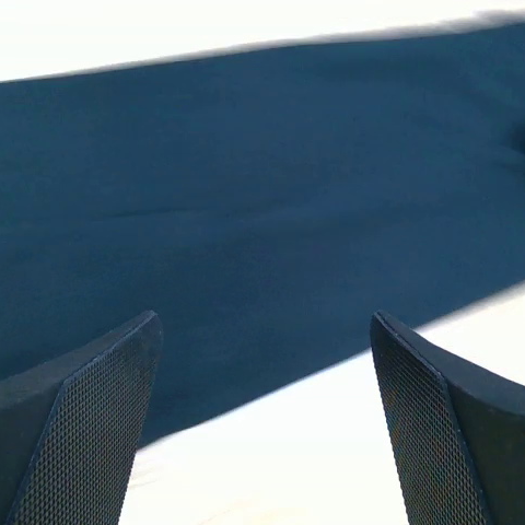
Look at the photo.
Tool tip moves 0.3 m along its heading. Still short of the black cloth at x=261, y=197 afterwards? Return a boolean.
False
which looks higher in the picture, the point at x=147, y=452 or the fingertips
The fingertips
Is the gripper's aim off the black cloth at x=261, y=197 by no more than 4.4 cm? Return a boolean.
False
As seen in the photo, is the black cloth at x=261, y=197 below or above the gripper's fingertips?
Above
